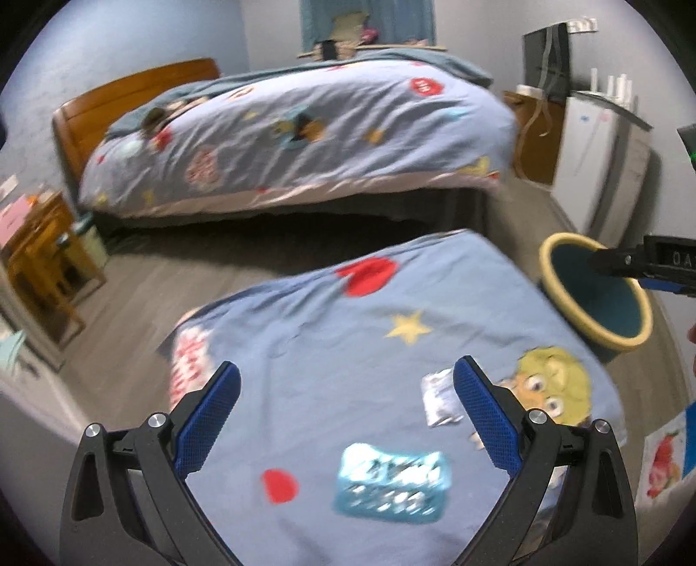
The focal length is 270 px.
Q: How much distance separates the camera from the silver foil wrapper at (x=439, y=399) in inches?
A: 9.7 inches
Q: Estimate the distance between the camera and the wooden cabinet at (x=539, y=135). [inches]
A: 37.8 inches
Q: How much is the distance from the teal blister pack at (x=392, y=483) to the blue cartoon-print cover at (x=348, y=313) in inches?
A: 8.1 inches
